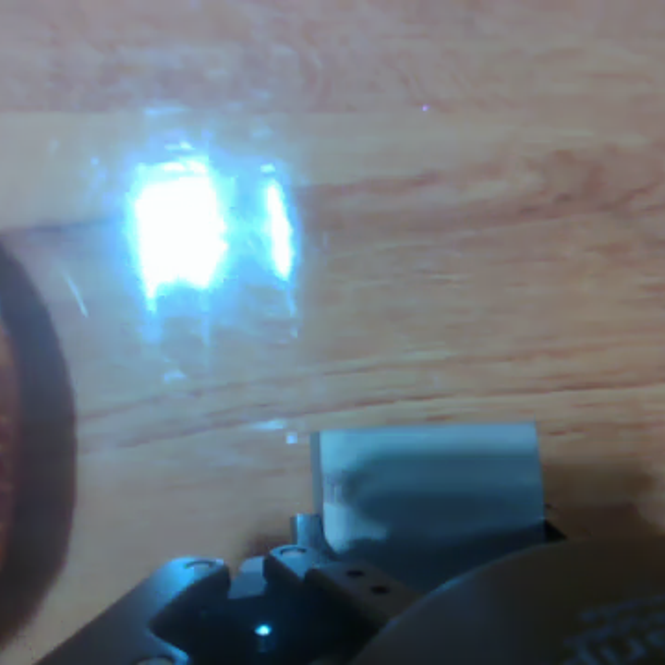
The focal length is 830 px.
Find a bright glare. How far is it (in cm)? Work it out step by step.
Pixel: (180, 224)
Opposite edges: (163, 164), (192, 286)
Apparent size = sqrt((192 - 163)**2 + (286 - 164)**2) = 125 px
Actual size ~ 4.3 cm
Distance = focal length * actual size / apparent size = 830 * 4.3 / 125 = 28.6 cm
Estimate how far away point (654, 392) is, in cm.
28.2
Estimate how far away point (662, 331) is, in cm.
28.3
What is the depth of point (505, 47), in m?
0.286
